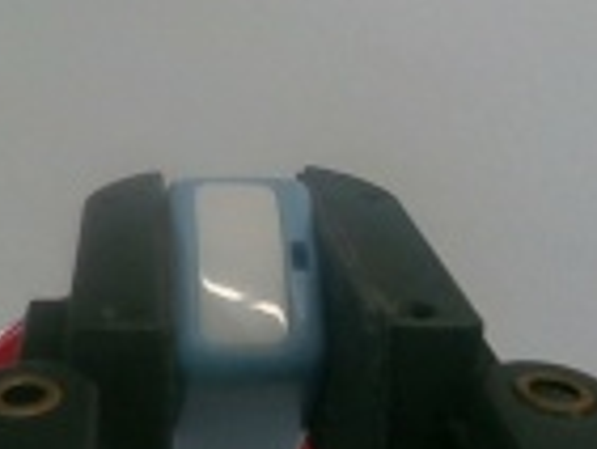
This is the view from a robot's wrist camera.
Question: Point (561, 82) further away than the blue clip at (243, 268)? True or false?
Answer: True.

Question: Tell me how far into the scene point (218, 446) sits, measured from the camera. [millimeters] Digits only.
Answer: 94

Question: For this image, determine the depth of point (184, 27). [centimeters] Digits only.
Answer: 26.5

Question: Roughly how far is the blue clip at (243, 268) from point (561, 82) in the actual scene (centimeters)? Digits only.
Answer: 19.3

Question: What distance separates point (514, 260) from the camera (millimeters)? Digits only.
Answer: 220

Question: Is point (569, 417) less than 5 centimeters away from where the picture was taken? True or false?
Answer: False.

